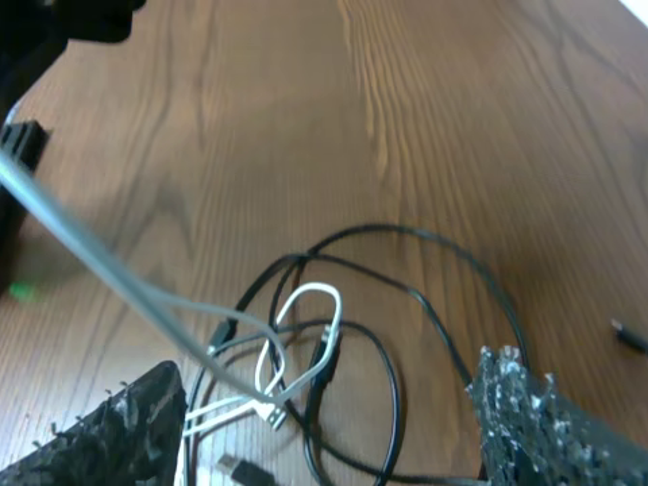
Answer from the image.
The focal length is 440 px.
**Is the distance from the camera to pixel (377, 424) smaller than the distance from the camera to pixel (85, 218)? Answer in JSON.**
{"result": true}

**I need to know: is pixel (4, 446) over 10 cm from the camera? Answer in JSON.**
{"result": true}

**In this picture, how far from the camera is pixel (197, 455)? In centimetres, please. Answer in JSON.**
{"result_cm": 30.0}

**distance from pixel (85, 218) to pixel (33, 377)? In centimetres, please. Answer in JSON.**
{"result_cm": 16.4}

